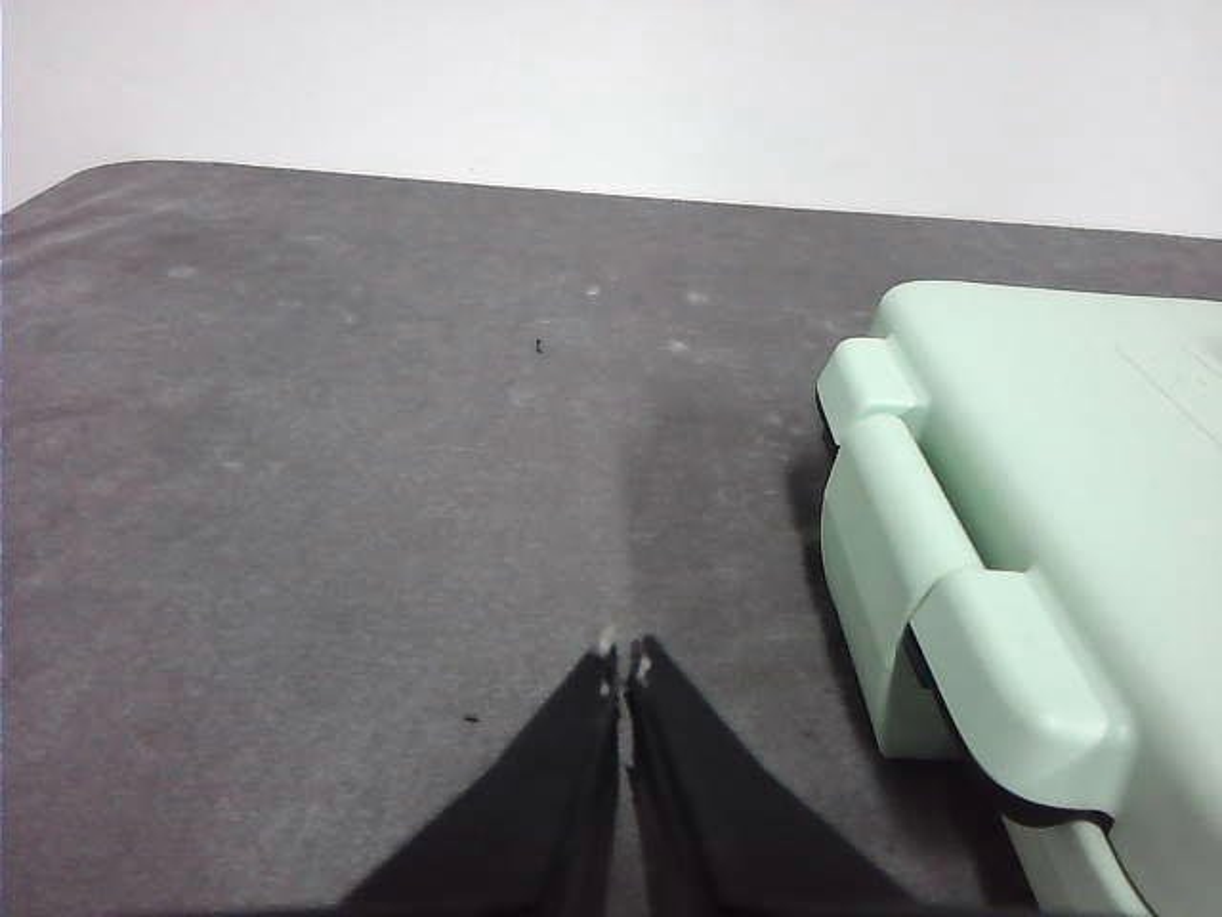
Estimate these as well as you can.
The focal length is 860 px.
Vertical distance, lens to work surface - 205 millimetres.
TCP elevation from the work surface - 113 millimetres.
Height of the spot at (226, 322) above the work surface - 0 millimetres.
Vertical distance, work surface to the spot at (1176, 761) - 79 millimetres.
